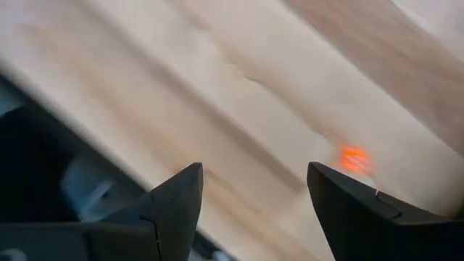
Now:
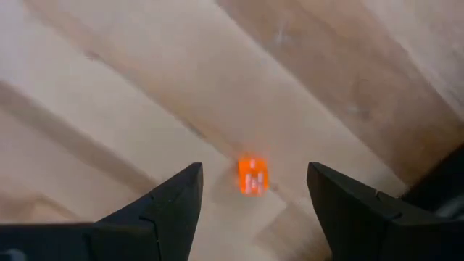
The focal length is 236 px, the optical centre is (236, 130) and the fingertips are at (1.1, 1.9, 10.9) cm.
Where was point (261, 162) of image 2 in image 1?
[361, 151]
